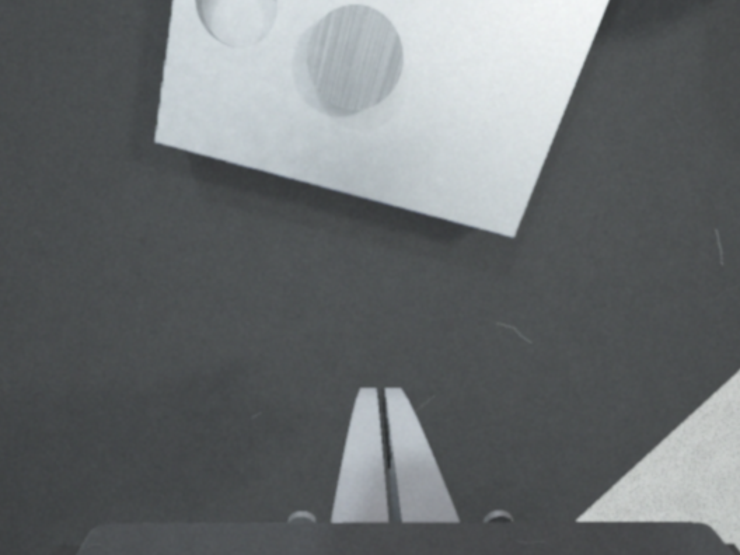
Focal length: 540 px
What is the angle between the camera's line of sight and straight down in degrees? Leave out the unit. 21
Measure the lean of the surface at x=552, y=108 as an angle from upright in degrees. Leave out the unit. 90
